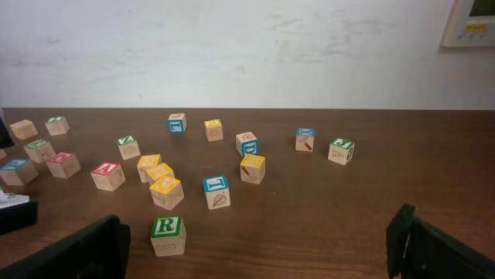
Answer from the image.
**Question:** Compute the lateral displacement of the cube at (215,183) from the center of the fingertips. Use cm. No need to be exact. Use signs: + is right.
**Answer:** -4

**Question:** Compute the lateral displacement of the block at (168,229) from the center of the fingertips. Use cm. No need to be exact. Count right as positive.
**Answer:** -8

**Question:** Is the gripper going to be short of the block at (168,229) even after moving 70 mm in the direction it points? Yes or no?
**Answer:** Yes

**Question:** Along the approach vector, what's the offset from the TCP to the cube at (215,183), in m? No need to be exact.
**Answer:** 0.21

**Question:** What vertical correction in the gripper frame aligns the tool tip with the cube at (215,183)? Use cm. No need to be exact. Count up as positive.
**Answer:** -12

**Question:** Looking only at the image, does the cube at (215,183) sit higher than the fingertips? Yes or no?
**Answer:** Yes

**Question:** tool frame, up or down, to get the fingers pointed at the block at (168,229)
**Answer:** down

